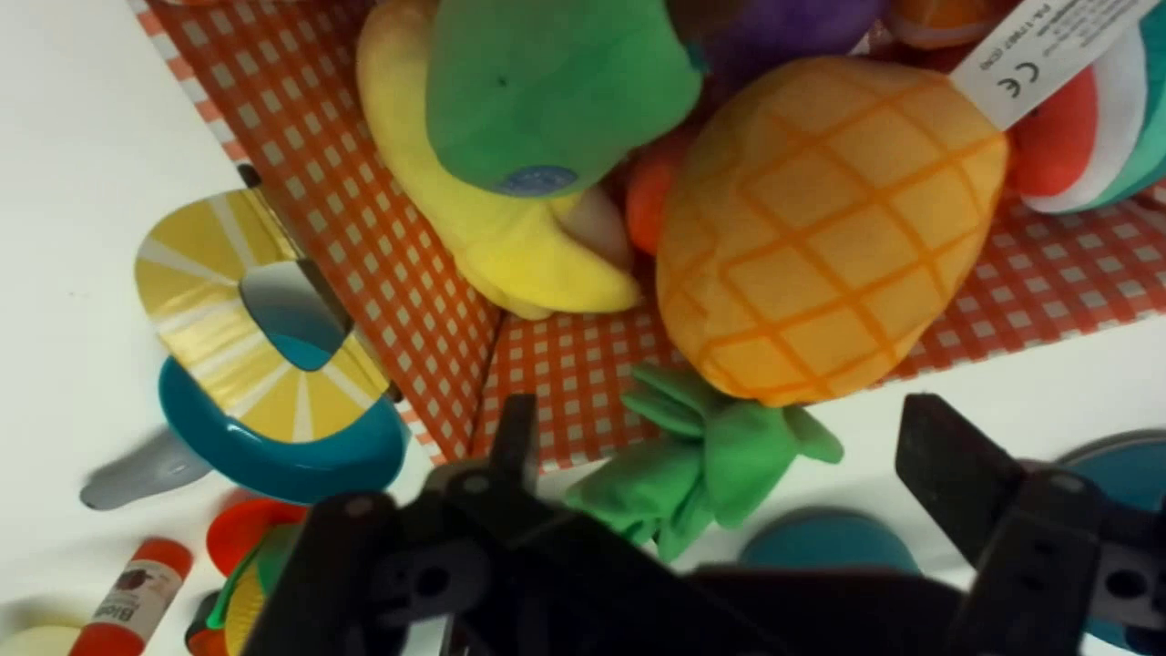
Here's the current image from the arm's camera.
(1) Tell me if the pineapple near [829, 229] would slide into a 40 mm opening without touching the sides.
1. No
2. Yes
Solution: 1.
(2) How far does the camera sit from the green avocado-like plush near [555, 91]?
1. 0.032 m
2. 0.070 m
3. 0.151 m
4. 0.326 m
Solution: 3.
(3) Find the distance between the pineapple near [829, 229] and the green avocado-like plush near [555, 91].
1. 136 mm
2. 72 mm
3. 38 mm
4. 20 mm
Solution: 2.
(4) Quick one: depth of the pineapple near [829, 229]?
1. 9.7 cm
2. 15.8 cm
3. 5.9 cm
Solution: 2.
